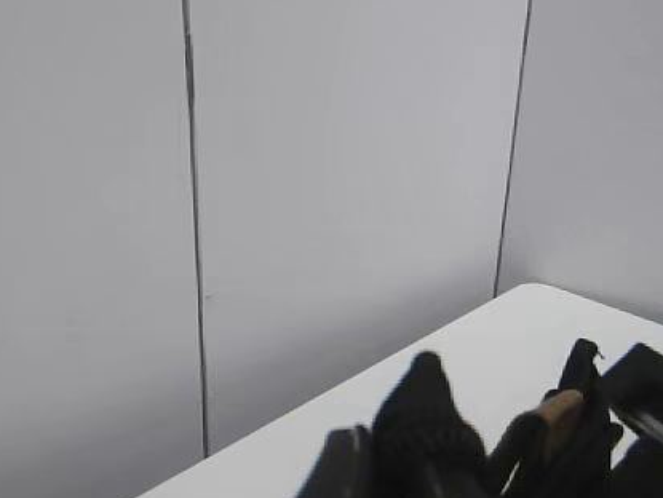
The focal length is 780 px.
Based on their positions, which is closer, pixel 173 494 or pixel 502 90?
pixel 173 494

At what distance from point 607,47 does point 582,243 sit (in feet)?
0.744

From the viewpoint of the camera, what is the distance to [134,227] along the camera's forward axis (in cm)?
59.5

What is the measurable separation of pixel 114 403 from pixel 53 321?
96 millimetres

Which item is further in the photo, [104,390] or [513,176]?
[513,176]

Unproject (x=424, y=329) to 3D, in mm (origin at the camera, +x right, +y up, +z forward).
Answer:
(113, -98, 944)

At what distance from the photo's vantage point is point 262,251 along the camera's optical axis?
70.3 cm

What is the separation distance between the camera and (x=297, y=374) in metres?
0.787

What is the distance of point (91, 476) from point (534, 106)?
0.631 meters

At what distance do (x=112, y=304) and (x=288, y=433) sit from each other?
0.164 meters

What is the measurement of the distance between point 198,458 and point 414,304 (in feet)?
1.043

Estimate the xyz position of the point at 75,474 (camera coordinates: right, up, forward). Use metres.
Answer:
(-0.198, -0.176, 0.618)

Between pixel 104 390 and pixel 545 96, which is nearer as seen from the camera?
pixel 104 390

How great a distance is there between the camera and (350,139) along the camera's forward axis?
29.29 inches

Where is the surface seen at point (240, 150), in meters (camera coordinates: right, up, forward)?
(-0.074, 0.080, 0.651)

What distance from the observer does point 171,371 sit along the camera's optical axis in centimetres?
66.2

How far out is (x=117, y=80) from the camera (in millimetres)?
553

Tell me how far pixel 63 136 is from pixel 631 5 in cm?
59.6

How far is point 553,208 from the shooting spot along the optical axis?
3.105 feet

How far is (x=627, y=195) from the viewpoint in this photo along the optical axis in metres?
0.870

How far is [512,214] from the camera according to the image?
3.264 feet
